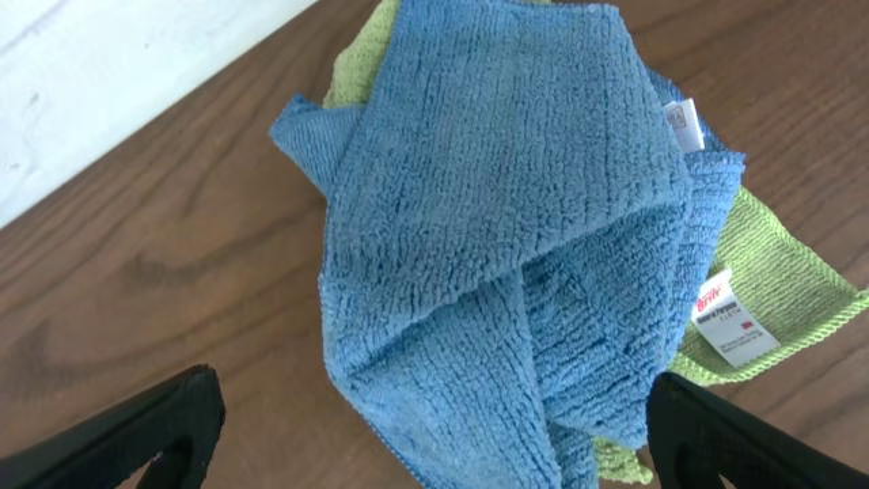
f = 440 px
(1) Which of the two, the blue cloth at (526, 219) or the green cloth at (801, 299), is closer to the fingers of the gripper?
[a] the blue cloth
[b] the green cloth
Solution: a
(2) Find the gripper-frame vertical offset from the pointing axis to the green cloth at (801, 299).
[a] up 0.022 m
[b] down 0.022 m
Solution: b
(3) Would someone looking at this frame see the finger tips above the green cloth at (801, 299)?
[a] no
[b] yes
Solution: a
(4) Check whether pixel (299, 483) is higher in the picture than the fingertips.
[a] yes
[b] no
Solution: b
